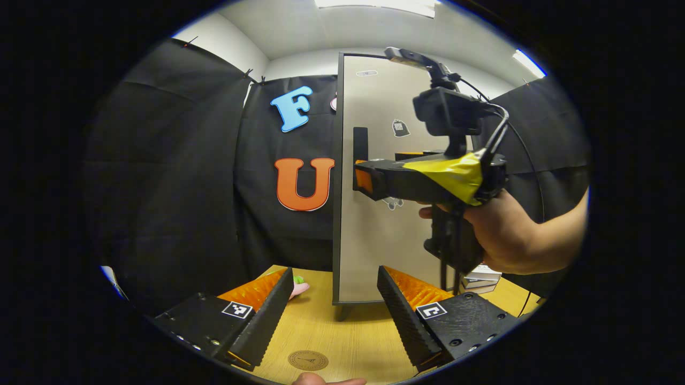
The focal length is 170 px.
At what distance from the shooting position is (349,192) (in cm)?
35.1

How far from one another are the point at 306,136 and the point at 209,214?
0.643 m

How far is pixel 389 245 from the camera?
0.356 meters

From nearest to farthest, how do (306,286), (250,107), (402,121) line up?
(402,121)
(306,286)
(250,107)

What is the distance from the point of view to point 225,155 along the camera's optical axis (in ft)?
2.199

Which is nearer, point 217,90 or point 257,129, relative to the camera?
point 217,90

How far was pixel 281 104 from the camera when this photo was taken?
0.796m

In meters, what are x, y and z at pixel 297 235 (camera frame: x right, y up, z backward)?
(-0.220, -0.235, -0.819)

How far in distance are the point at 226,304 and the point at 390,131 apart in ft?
1.331

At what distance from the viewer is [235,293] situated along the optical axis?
0.263ft

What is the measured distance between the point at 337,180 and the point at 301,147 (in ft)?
1.861

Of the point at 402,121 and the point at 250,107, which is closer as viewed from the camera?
the point at 402,121

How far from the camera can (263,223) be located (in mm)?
818

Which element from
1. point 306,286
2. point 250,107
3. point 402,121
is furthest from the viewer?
point 250,107

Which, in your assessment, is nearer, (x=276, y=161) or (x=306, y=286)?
(x=306, y=286)

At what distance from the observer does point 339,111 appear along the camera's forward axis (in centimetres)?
34.4

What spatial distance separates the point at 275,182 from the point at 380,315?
813mm

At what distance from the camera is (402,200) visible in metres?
0.349

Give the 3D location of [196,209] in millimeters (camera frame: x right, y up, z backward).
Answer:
(-615, -72, -536)

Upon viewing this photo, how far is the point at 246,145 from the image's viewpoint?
784mm

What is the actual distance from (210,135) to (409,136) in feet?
2.612

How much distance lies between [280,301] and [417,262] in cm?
36.1

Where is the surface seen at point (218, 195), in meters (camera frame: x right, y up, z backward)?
(-0.570, -0.008, -0.647)
